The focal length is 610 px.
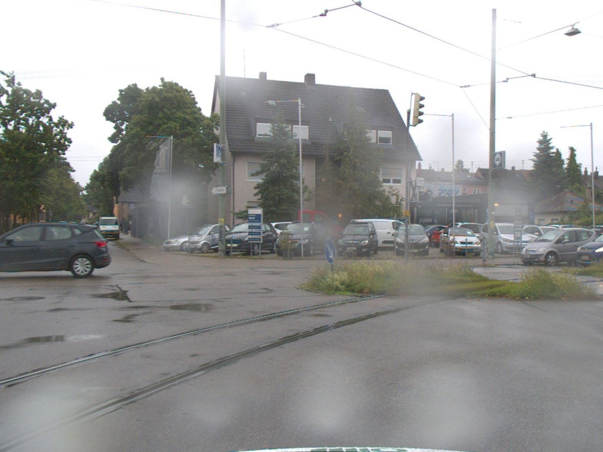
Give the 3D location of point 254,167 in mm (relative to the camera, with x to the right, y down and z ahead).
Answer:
(-3674, -4344, 47600)

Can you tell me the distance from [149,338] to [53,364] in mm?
1556

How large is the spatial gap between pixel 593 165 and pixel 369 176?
17.4m

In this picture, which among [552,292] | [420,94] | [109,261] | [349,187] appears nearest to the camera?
[552,292]

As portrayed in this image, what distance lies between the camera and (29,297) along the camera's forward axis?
13.0 metres

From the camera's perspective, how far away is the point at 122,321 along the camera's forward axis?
9452 mm

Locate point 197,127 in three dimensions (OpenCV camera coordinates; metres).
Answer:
(-7.35, -6.62, 43.28)

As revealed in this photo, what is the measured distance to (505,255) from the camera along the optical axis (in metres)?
30.6

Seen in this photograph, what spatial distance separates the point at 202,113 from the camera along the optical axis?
157 ft

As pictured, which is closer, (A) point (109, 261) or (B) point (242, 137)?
(A) point (109, 261)

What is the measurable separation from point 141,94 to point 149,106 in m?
6.09

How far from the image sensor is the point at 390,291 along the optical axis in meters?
13.4

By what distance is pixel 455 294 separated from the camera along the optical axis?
13137 millimetres

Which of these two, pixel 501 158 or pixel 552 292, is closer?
pixel 552 292

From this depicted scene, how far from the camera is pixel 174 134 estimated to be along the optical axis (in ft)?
136

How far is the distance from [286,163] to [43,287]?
28.5m

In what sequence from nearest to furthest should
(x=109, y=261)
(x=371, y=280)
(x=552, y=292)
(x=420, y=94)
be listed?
(x=552, y=292), (x=371, y=280), (x=109, y=261), (x=420, y=94)

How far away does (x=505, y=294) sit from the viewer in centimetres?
1298

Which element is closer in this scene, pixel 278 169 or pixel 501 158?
pixel 501 158

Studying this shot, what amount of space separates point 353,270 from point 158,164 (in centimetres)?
2727

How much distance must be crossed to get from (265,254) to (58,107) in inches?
971

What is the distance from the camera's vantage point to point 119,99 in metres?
49.0

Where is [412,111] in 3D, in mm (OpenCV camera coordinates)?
(4046, -4004, 22082)
